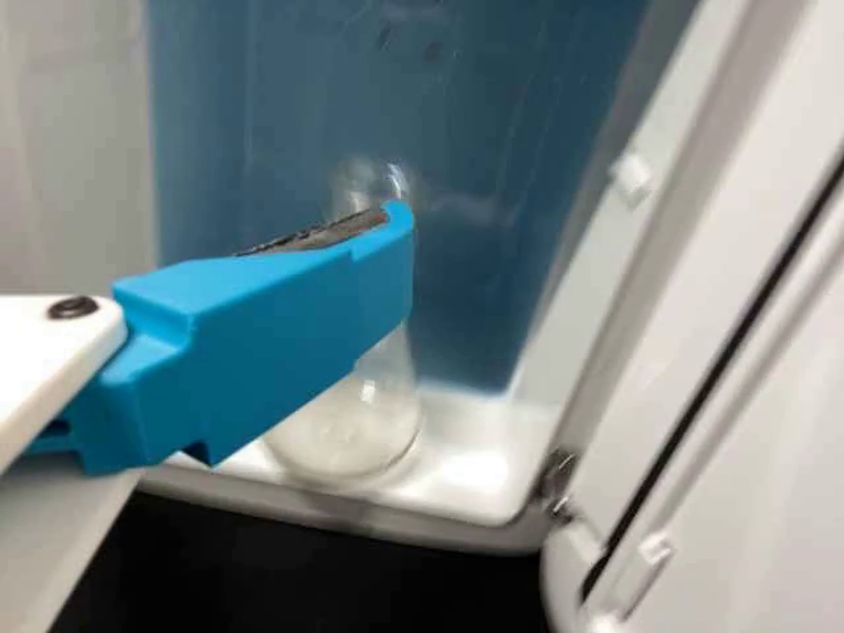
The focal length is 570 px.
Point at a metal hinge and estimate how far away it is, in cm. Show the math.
Pixel: (551, 491)
Endpoints: (556, 522), (558, 449)
Apparent span = sqrt((558 - 556)**2 + (522 - 449)**2) = 73 px
Physical span ~ 3.3 cm
Distance = focal length * physical span / apparent span = 570 * 3.3 / 73 = 25.8 cm
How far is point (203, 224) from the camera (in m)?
0.358
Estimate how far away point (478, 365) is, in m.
0.361
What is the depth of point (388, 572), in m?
0.267
